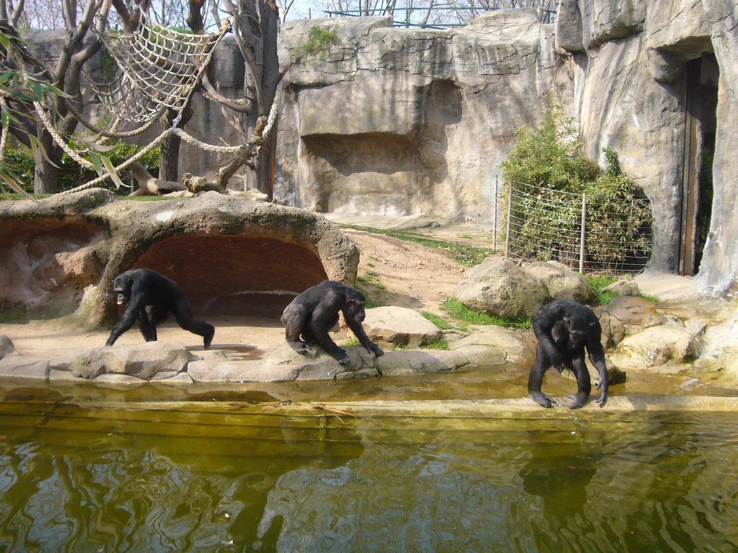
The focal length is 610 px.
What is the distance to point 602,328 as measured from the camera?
763cm

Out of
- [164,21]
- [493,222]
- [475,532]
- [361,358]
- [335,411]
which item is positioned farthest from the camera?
[164,21]

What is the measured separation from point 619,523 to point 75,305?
287 inches

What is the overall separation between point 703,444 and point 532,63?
14.4 metres

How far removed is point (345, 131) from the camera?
696 inches

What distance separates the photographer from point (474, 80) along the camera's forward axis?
17391 millimetres

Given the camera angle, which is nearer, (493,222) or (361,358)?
(361,358)

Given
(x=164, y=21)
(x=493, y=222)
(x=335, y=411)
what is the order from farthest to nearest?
(x=164, y=21) > (x=493, y=222) > (x=335, y=411)

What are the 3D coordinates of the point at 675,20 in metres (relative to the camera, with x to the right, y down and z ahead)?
(4.88, -4.08, 9.66)

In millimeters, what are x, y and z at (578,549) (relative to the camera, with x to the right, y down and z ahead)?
(1130, 1472, 3266)

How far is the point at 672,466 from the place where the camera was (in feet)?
13.8

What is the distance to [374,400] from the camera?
17.8ft

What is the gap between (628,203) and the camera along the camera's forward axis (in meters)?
11.2

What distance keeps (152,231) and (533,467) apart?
217 inches

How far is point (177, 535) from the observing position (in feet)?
10.9

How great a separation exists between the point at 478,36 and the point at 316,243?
12.1m

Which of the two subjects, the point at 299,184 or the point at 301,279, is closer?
the point at 301,279

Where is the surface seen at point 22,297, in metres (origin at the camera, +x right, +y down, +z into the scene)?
(-4.70, 0.29, 8.23)

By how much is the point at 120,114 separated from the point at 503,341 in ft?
30.0

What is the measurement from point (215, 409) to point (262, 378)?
3.37 ft

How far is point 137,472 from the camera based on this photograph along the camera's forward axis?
158 inches

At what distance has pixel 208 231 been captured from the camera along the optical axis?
7.64 metres
